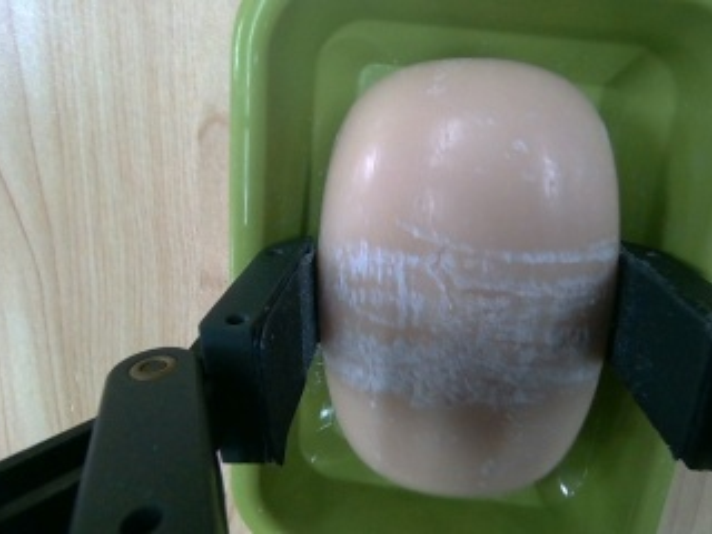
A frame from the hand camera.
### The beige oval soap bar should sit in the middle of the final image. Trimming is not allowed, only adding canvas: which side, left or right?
Right

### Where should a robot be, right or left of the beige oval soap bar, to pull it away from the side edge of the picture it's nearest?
Left

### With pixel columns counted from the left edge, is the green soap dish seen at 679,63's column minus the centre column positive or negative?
Positive

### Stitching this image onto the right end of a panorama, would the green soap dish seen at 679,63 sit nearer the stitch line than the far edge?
No

